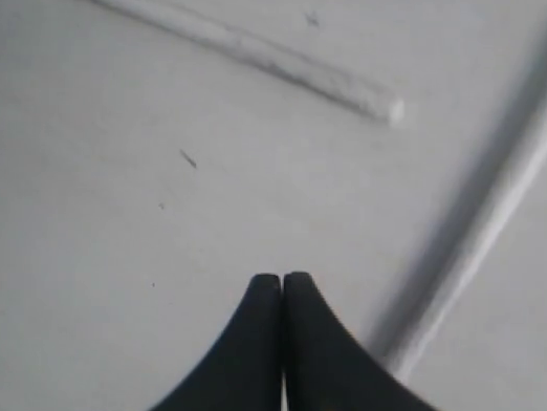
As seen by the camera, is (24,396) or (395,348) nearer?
(395,348)

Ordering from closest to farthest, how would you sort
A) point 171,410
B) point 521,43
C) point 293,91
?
point 171,410 → point 521,43 → point 293,91

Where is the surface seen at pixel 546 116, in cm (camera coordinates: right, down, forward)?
(13.0, -4.2, 24.6)

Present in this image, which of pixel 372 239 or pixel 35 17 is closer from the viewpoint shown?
pixel 372 239

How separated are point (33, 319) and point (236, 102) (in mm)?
194

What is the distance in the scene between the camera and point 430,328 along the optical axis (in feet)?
0.873

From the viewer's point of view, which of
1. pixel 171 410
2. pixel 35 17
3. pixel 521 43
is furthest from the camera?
pixel 35 17

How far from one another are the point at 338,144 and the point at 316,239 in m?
0.053

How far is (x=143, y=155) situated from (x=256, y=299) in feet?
0.762

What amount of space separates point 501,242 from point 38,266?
278 mm

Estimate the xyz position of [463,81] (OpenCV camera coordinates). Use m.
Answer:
(0.096, -0.062, 0.257)

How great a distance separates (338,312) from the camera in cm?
28.1

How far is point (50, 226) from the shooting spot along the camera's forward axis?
1.112ft

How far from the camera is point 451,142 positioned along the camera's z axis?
0.260 metres

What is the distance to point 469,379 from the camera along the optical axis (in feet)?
0.855

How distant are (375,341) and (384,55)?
5.90 inches

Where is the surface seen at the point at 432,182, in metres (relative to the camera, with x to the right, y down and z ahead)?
(0.081, -0.012, 0.264)

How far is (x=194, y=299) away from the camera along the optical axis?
307mm

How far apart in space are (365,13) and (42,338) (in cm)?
28.0

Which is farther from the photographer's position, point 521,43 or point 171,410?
point 521,43

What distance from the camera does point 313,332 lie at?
0.090m

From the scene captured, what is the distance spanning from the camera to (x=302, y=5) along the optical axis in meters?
0.282

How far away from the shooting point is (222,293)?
30.1cm
